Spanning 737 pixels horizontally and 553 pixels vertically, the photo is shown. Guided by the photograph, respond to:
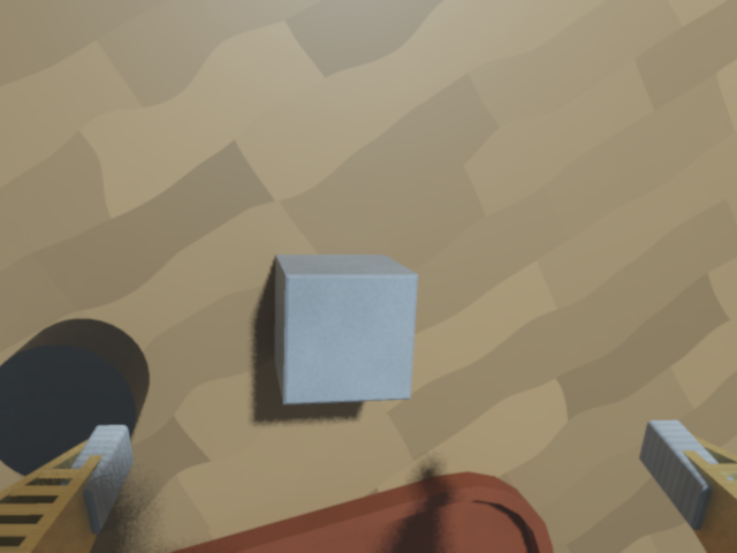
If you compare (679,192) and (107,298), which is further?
(679,192)

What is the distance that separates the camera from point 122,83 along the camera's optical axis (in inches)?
6.41

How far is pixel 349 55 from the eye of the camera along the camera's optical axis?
0.177 meters

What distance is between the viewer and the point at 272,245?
183 mm

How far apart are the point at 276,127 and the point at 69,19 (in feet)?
0.218

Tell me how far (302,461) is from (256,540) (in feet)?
0.102

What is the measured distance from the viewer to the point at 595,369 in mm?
221

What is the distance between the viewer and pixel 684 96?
20.7 cm

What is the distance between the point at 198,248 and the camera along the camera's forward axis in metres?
0.177

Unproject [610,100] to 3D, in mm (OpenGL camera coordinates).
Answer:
(84, 61, -201)

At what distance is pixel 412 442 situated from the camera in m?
0.209

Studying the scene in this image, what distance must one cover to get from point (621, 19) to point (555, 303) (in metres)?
0.099

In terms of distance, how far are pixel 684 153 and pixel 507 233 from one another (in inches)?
2.84

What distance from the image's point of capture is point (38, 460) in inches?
5.96

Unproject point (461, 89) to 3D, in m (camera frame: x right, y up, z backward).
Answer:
(0.030, 0.062, -0.188)

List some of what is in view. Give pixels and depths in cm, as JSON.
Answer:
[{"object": "cylinder", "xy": [62, 392], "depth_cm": 15.0}, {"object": "block", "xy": [343, 327], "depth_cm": 15.5}]
